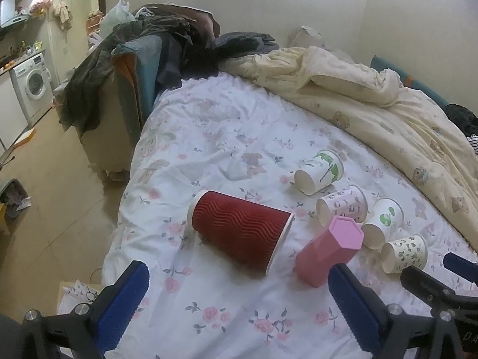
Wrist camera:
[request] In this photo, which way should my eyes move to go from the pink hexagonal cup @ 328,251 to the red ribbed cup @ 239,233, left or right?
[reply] left
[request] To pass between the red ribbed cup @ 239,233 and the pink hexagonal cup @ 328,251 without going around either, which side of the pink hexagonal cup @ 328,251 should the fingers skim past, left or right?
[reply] left
